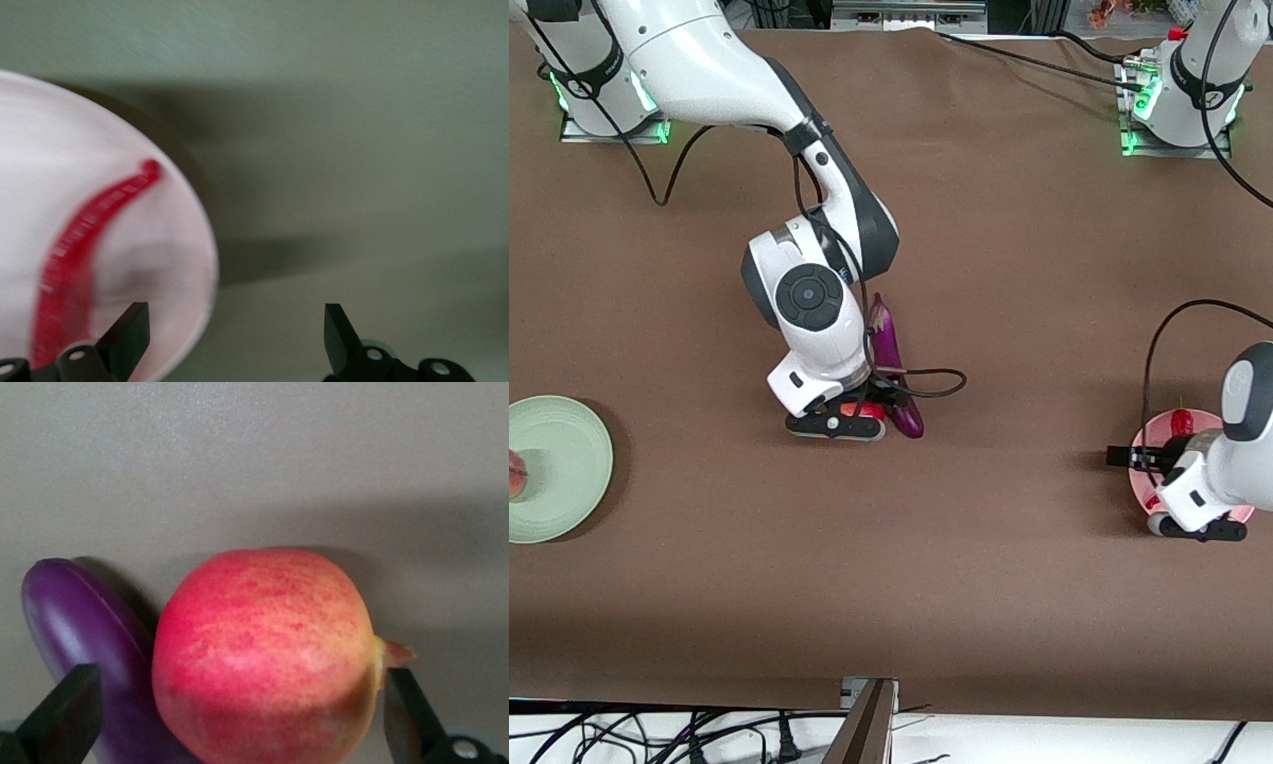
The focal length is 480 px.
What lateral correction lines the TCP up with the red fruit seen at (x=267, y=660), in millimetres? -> Right: 7 millimeters.
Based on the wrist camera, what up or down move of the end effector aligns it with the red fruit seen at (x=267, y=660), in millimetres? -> Up: 19 millimeters.
